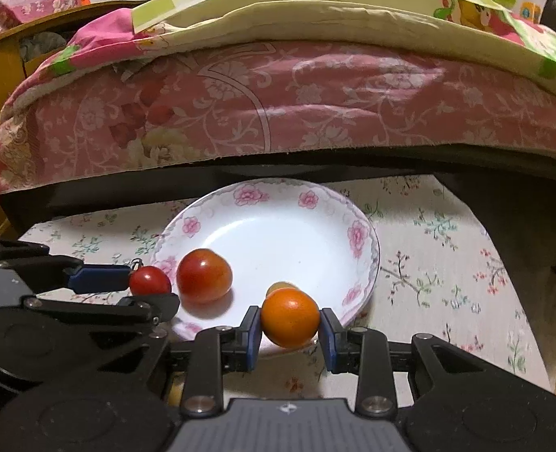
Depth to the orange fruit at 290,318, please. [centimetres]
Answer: roughly 13.0 cm
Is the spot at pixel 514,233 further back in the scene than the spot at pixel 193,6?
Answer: yes
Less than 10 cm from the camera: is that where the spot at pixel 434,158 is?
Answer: no
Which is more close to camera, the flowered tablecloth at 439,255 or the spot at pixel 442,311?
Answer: the spot at pixel 442,311
